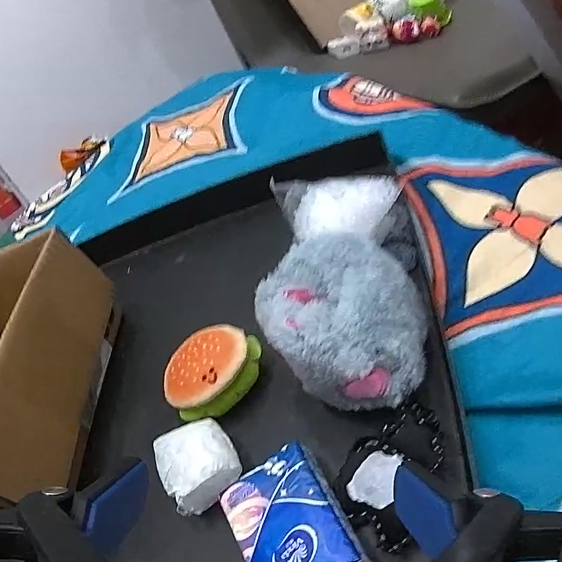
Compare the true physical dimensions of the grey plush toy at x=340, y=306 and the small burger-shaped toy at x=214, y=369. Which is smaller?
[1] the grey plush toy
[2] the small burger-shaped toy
[2] the small burger-shaped toy
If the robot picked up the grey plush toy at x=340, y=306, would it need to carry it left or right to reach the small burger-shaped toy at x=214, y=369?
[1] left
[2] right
[1] left
